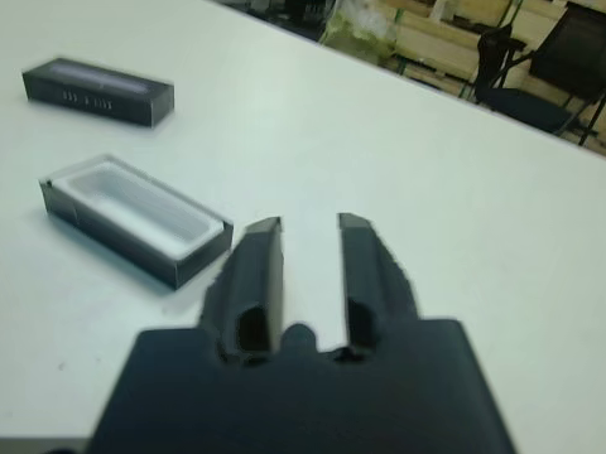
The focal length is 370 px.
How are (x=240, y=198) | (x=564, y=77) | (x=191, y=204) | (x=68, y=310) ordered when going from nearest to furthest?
(x=68, y=310) → (x=191, y=204) → (x=240, y=198) → (x=564, y=77)

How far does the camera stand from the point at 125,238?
8.23 inches

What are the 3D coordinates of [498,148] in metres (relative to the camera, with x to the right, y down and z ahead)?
(0.252, -0.102, 0.485)

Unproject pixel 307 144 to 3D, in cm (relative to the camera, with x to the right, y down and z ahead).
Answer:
(0.5, -8.4, 38.5)

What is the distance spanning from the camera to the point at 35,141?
29.2 cm

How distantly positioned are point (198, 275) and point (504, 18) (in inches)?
109.07

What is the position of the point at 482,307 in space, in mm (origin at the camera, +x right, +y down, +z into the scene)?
(121, 54, 249)

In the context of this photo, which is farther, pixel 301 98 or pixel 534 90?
pixel 534 90

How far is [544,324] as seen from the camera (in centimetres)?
24.8

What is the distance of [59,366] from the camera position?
0.164m

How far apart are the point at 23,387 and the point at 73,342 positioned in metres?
0.026

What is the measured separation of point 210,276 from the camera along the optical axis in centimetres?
22.0

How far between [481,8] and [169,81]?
2.634 meters

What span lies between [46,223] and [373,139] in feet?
1.060

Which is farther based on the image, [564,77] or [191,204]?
[564,77]

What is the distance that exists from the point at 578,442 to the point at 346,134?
0.334m

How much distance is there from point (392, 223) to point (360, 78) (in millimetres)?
369

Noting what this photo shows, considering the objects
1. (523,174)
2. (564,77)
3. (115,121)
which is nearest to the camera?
(115,121)

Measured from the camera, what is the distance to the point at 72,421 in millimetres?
148

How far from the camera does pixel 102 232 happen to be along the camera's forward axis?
0.710 ft

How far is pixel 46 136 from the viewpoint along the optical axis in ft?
0.982

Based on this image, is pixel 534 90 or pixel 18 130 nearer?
pixel 18 130

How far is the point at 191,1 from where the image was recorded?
0.740m
